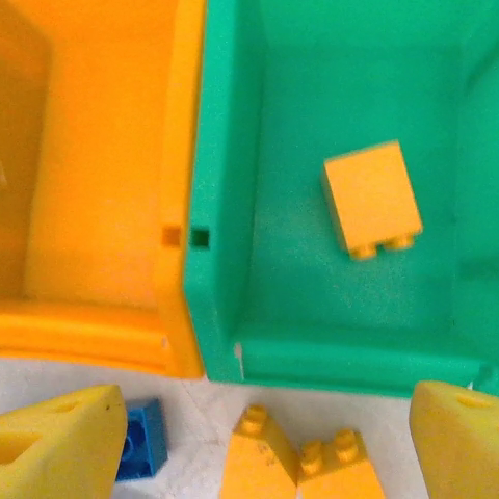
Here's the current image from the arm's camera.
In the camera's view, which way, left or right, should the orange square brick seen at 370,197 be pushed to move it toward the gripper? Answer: left
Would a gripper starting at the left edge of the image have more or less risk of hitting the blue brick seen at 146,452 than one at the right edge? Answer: more
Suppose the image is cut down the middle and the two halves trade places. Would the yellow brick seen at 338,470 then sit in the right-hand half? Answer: no
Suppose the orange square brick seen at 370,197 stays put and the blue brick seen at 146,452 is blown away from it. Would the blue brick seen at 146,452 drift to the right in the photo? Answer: no
